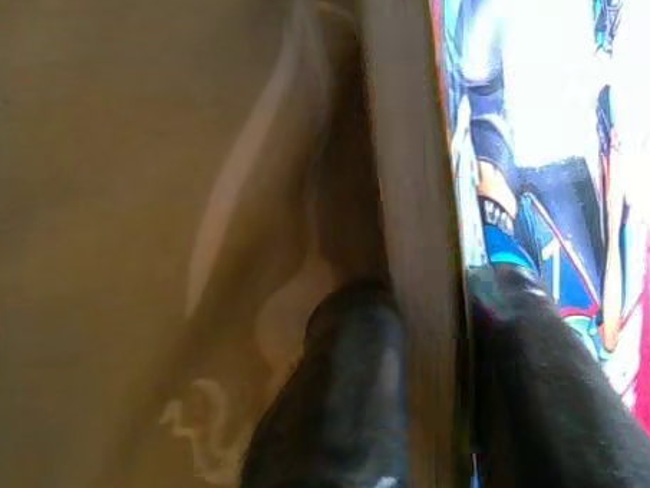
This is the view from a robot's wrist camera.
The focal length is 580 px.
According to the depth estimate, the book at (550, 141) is 12.8 cm from the camera.
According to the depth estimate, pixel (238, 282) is 10.5 cm from the camera.
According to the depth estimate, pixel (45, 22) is 10.3 cm from the camera.
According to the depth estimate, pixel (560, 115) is 13.1 cm from the camera.
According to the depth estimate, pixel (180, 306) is 10.6 cm from the camera.
